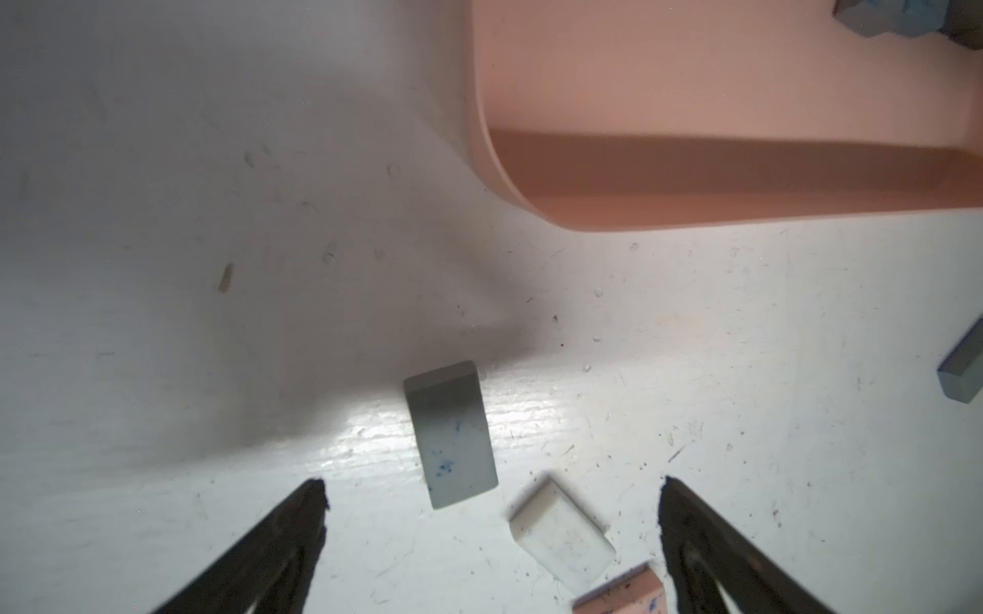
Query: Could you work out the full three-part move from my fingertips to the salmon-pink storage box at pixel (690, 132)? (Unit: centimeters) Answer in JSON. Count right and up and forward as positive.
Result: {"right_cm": 7.4, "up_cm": 8.2, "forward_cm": 7.7}
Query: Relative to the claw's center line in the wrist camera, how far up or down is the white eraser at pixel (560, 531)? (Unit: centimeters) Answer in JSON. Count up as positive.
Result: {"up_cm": -5.2}
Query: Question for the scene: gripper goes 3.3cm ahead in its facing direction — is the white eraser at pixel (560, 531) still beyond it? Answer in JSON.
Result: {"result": false}
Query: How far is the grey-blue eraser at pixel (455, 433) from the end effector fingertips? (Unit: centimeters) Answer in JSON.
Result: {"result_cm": 2.7}
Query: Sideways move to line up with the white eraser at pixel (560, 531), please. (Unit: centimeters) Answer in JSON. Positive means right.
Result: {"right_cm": 2.8}
